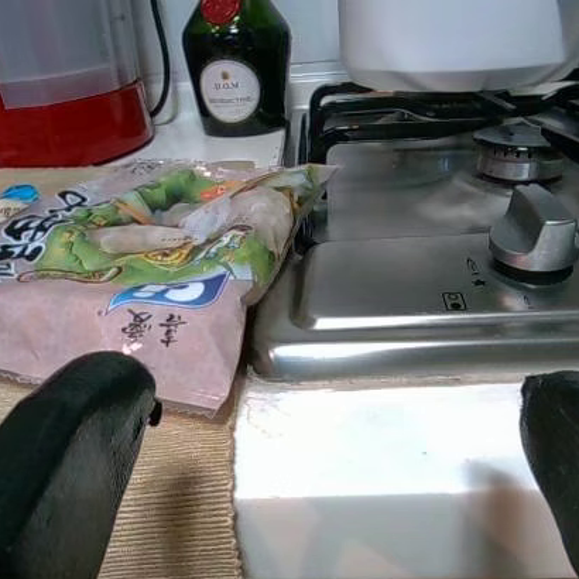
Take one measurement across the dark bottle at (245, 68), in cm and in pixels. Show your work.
Actual size ≈ 8.9 cm
Endpoints: (189, 68), (287, 68)
Size in pixels = 287 - 189 = 98 px
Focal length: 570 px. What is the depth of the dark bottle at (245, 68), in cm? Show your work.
Depth = focal length × actual size / size in pixels = 570 × 8.9 / 98 = 51.8 cm
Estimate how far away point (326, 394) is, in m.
0.178
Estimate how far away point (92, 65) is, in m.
0.457
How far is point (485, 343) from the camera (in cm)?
18.1
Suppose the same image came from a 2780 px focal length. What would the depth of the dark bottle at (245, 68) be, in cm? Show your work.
Depth = focal length × actual size / size in pixels = 2780 × 8.9 / 98 = 252.5 cm
